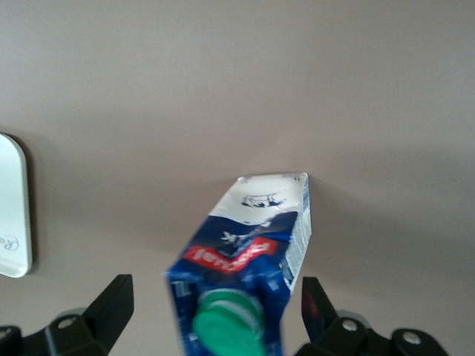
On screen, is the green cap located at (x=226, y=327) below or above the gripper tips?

below

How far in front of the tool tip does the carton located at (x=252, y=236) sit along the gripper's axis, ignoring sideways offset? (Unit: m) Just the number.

0.013

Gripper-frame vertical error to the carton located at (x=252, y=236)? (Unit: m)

0.023 up

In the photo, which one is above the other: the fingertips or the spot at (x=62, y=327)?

the fingertips

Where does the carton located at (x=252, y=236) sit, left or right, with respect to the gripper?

right

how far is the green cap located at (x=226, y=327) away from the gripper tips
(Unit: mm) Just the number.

43

